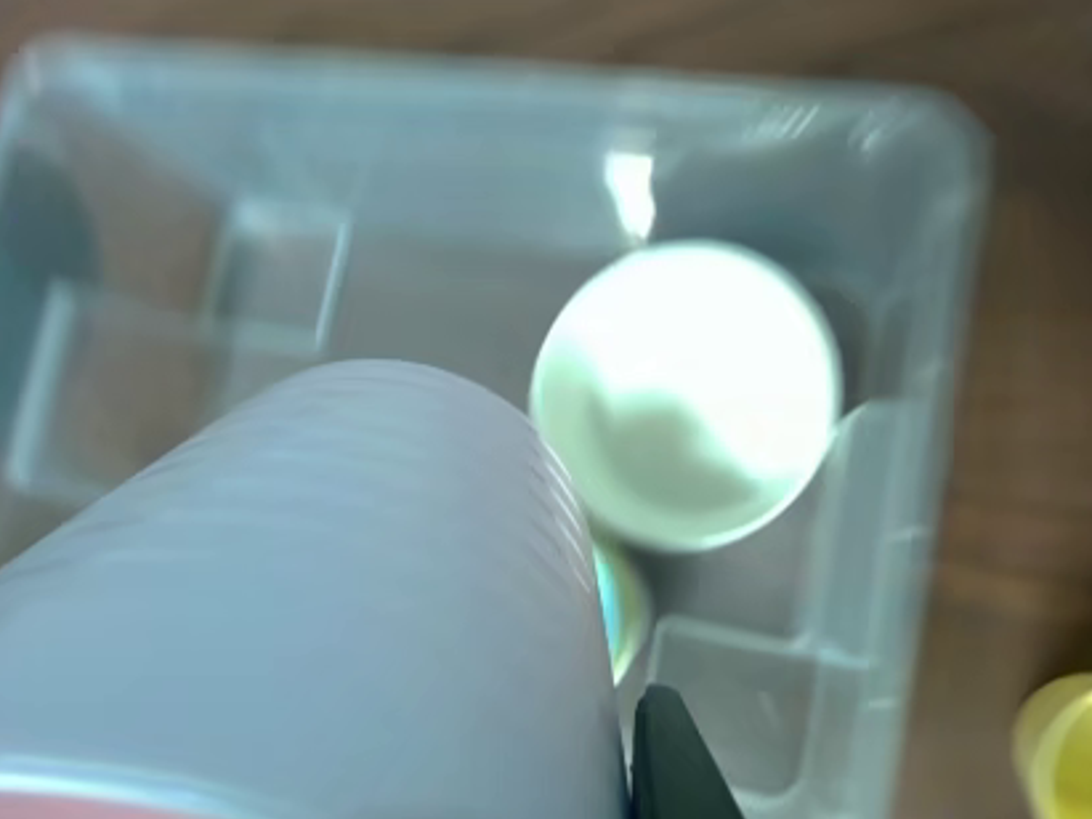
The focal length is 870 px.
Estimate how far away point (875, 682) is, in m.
0.254
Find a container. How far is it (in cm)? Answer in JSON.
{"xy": [269, 211], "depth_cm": 47.1}
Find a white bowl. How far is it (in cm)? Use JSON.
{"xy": [686, 384], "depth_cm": 37.9}
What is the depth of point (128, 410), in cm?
43.1
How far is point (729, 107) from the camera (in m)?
0.291
